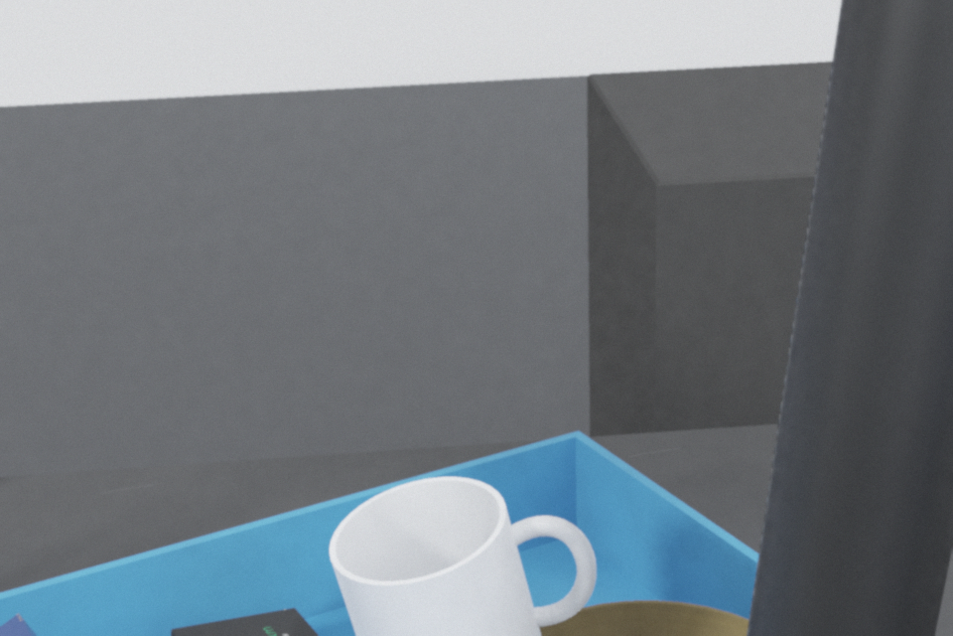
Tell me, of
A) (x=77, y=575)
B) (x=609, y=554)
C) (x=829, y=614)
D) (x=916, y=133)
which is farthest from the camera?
(x=609, y=554)

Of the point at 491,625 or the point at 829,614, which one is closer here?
the point at 829,614

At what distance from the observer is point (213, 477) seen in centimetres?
120.6

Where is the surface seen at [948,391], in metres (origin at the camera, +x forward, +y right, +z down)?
(0.424, 0.121, 0.019)

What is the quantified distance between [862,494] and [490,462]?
625 mm

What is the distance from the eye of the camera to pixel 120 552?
1.109 m

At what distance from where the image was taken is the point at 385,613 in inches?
31.25

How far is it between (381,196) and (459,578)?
3.313m

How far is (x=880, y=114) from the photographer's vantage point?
1.319 ft

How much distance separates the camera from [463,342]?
125.34 inches

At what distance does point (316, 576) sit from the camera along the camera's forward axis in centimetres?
101.2

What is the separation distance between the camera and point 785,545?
1.485ft

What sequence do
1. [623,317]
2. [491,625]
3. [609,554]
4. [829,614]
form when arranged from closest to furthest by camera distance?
[829,614] < [491,625] < [609,554] < [623,317]

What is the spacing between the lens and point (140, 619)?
3.152 feet

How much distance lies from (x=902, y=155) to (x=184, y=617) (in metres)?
0.672

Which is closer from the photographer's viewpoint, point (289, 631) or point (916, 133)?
point (916, 133)

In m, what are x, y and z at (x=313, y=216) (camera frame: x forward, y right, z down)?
(3.937, -0.389, -0.242)

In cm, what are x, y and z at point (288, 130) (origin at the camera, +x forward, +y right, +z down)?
(466.0, -53.0, -52.7)

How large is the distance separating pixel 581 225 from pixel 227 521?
2722mm

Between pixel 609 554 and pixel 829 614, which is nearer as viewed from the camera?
pixel 829 614

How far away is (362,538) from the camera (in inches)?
33.62

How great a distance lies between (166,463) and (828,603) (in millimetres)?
2379

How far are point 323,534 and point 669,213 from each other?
2.602 feet
